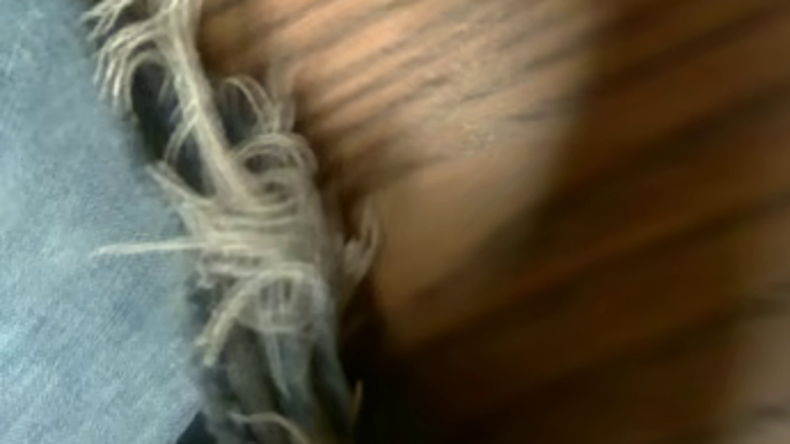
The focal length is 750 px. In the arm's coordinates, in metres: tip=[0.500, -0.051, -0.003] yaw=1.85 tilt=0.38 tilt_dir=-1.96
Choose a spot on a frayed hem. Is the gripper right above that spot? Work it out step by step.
Frayed hem: at (234, 213)
Going straight down, the gripper lands at: (305, 400)
Gap right in the image ≈ -0.011 m
Gap up in the image ≈ 0.023 m
Image right, in the arm's axes = (cos(yaw), sin(yaw)) = (cos(1.85), sin(1.85)) = (-0.276, 0.961)
Image up, in the arm's axes = (-sin(yaw), cos(yaw)) = (-0.961, -0.276)
Move = gap right × image right + gap up × image up = -0.011 × (-0.276, 0.961) + 0.023 × (-0.961, -0.276) = (-0.019, -0.017) m
New position = tip + move = (0.500, -0.051) + (-0.019, -0.017) = (0.481, -0.068) m
Distance to move = √((-0.019)² + (-0.017)²) = 0.025 m
Lined up (within 0.02 m)? 0.025 ≥ 0.02, so no
